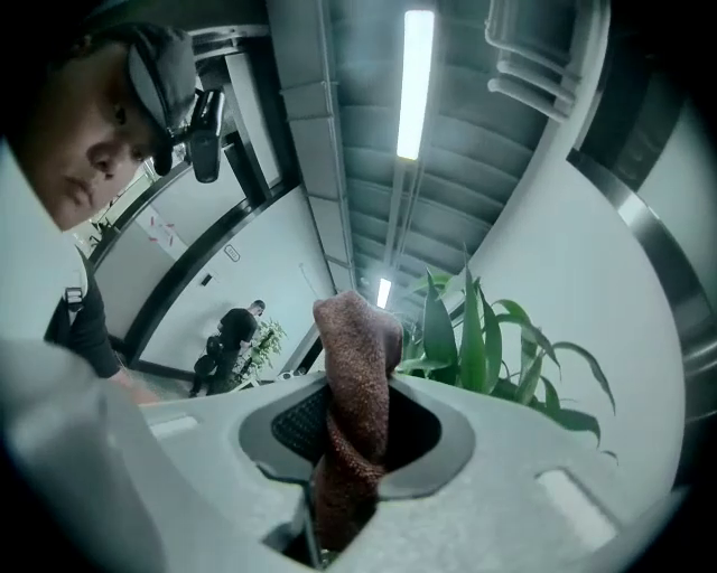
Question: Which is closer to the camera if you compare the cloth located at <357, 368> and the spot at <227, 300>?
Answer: The cloth located at <357, 368>.

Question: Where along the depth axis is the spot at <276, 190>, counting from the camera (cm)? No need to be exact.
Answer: Maybe 204 cm.

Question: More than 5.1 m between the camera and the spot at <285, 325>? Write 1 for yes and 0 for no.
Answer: 0

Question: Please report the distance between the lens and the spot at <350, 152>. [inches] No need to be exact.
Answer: It's roughly 66 in from the lens.

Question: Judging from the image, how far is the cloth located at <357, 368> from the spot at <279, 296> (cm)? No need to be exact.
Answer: It's about 322 cm.

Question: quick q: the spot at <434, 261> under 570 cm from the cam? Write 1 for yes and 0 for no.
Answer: 1

